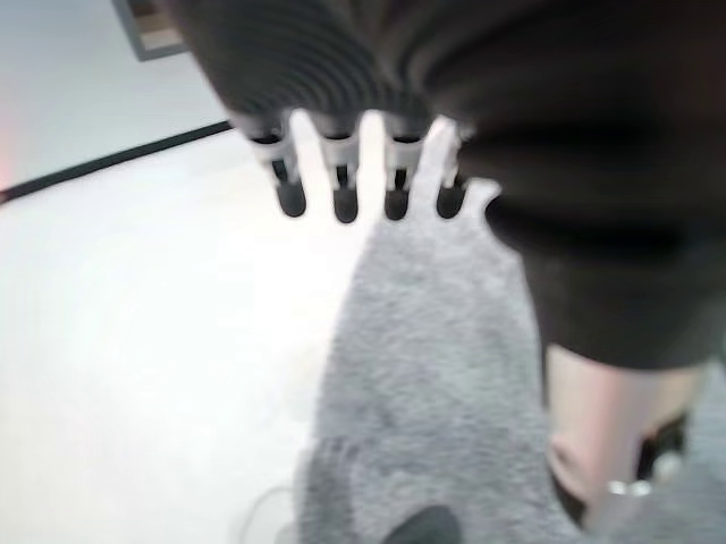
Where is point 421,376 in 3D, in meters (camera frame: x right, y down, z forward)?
(0.087, 0.142, 0.618)

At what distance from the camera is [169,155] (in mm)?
991

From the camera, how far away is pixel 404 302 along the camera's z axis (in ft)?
2.302

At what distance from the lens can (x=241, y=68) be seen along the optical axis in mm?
61

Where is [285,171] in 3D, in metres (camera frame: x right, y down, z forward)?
(-0.027, -0.039, 0.112)

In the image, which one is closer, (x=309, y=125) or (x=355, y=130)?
(x=355, y=130)

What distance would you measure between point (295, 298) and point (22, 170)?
32.60 inches

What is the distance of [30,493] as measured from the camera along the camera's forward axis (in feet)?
1.796

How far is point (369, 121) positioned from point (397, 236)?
454 millimetres

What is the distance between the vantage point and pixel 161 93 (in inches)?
36.28

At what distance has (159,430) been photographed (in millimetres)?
591

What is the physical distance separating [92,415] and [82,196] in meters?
0.615

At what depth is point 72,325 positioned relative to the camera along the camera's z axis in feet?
2.326

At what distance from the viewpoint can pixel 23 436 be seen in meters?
0.595

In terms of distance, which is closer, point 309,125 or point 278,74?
point 278,74

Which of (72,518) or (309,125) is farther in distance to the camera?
(309,125)

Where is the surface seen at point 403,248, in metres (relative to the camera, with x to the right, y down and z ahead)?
(0.070, -0.101, 0.776)

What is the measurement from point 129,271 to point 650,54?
926 millimetres

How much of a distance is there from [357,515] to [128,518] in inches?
13.29

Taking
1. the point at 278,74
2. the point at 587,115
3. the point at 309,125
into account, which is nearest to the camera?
the point at 587,115

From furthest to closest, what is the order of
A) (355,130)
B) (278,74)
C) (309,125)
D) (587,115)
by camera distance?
(309,125), (355,130), (278,74), (587,115)

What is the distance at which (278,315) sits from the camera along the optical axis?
2.293 ft

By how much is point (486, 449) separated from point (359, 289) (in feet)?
1.193
